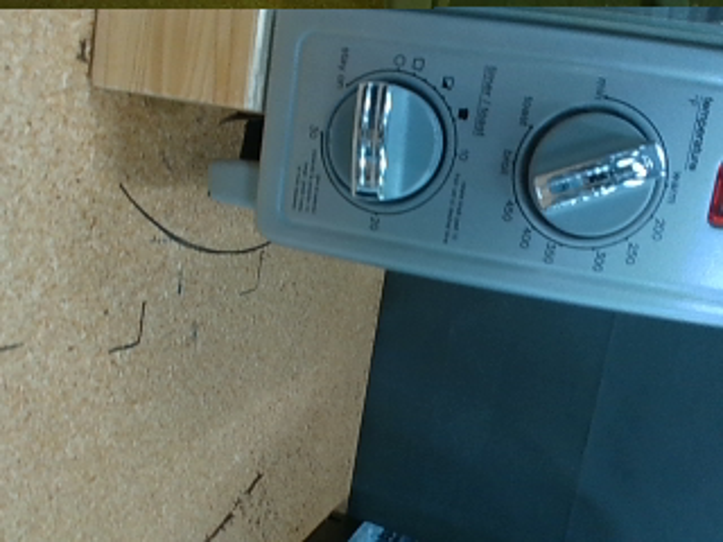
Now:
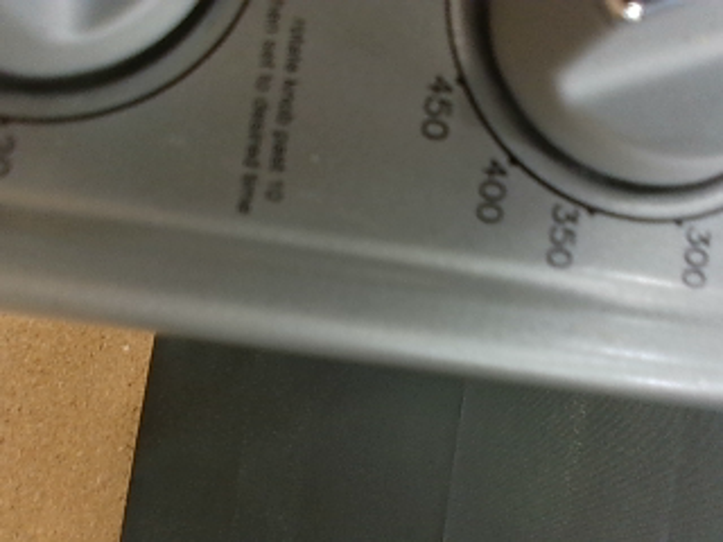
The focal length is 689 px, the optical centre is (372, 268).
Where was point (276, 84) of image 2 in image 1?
[456, 202]
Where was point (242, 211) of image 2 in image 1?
[445, 242]
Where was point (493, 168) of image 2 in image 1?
[526, 230]
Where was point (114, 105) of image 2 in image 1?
[407, 208]
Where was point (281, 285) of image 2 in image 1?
[456, 265]
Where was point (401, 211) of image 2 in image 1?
[495, 243]
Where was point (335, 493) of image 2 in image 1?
[519, 349]
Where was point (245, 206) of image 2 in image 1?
[445, 241]
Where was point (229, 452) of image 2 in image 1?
[443, 314]
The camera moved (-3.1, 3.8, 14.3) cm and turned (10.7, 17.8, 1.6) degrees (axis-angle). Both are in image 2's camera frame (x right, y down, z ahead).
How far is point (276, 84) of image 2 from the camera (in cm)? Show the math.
In image 1: (456, 202)
Lens distortion: small
Without the rotation = (456, 202) rotated by (-10.7, -17.8, -1.6) degrees = (239, 333)
Parallax in y = 333 - 84 = 249 px
Pixels from centre = 333 - 268 = 65 px
Depth = (focal length * move down - pixels from centre * move ahead) / parallax = (689 * 3.8 - 65 * 14.3) / 249 = (2618.2 - 929.5) / 249 = 1688.7 / 249 = 6.8 cm
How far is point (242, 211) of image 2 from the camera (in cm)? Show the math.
In image 1: (445, 242)
Lens distortion: small
Without the rotation = (445, 242) rotated by (-10.7, -17.8, -1.6) degrees = (229, 374)
Parallax in y = 374 - 211 = 163 px
Pixels from centre = 374 - 268 = 106 px
Depth = (focal length * move down - pixels from centre * move ahead) / parallax = (689 * 3.8 - 106 * 14.3) / 163 = (2618.2 - 1515.8) / 163 = 1102.4 / 163 = 6.8 cm
